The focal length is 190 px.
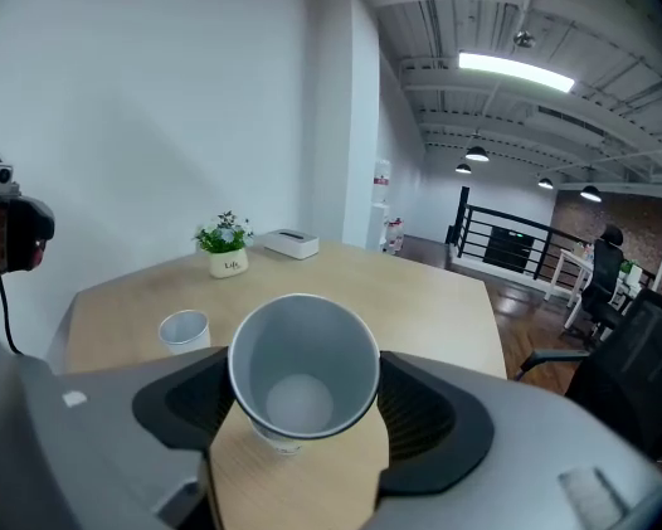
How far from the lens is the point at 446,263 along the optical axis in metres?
3.045

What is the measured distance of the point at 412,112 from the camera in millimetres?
3470

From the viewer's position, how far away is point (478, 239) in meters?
4.139

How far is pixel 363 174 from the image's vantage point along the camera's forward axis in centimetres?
129.5

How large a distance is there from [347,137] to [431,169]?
564.0 centimetres

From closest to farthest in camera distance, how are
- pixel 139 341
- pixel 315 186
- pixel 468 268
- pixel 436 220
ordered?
pixel 139 341 < pixel 315 186 < pixel 468 268 < pixel 436 220

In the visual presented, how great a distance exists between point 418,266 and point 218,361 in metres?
0.757

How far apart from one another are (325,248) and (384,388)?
74.6 centimetres

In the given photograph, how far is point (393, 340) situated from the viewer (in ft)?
1.181

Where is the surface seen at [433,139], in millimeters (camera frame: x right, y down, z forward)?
(3248, -3784, 4908)

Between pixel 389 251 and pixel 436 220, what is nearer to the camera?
pixel 389 251

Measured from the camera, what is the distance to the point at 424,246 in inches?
153.95

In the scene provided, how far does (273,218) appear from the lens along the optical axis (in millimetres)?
1004

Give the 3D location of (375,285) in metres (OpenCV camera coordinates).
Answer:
(0.132, 0.059, 0.560)

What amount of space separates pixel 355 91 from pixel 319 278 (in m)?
1.184

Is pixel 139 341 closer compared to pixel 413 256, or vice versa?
pixel 139 341

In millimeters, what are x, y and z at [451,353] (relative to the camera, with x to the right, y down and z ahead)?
(239, 171, 331)

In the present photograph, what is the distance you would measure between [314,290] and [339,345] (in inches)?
15.95

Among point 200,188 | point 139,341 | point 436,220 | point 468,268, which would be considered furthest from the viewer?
point 436,220

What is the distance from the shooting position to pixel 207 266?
563 millimetres

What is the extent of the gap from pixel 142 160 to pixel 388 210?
6.705 ft

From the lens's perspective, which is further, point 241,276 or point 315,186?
point 315,186

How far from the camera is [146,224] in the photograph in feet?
1.543
